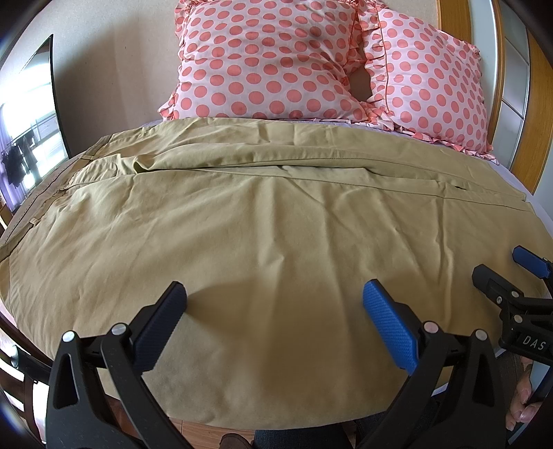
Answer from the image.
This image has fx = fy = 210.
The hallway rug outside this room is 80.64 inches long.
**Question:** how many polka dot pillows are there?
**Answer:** There are two polka dot pillows.

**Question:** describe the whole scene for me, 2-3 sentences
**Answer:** A large piece of tan fabric is spread over a bed, with polka dot pillows against the wall behind it. Black gripper fingers with blue parts reach in along the bottom and right edges. A dark-edged reflective panel stands at the left and wood-framed panels are at the right.

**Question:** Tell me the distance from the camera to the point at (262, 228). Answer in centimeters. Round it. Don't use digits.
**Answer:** Fifteen centimetres

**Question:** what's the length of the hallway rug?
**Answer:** 80.64 inches

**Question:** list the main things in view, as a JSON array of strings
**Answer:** ["tan fabric", "polka dot pillows", "lilac sheet", "black and blue gripper fingers", "dark flat screen or mirror-like panel", "wood-framed panels", "part of a hand"]

